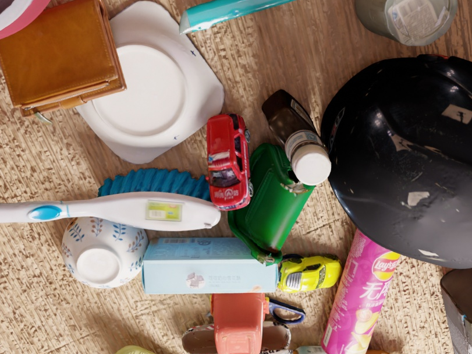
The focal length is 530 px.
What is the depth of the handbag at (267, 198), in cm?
66.4
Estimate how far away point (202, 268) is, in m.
0.683
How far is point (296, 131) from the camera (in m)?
0.570
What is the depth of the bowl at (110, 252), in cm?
70.1
